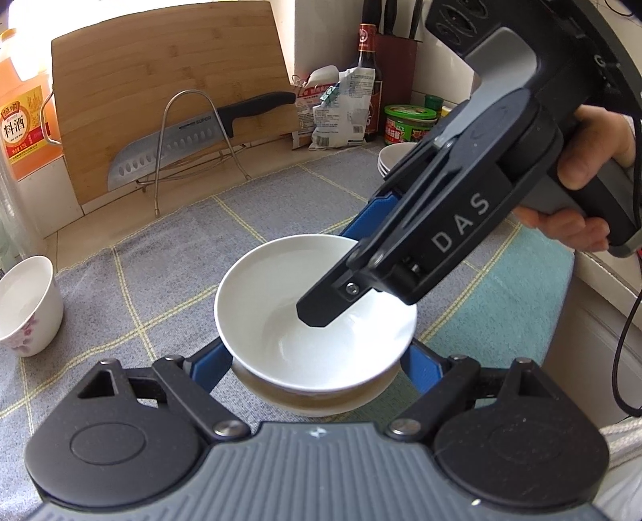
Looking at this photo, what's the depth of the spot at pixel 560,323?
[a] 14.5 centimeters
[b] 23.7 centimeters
b
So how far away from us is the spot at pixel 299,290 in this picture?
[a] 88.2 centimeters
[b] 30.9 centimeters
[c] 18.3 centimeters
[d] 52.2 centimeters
c
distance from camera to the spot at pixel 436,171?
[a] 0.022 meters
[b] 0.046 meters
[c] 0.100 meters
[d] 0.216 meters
c
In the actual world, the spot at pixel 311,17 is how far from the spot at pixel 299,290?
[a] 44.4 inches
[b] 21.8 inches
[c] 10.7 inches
b
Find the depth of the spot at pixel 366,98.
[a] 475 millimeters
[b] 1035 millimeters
a
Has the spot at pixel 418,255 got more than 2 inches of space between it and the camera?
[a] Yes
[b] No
a
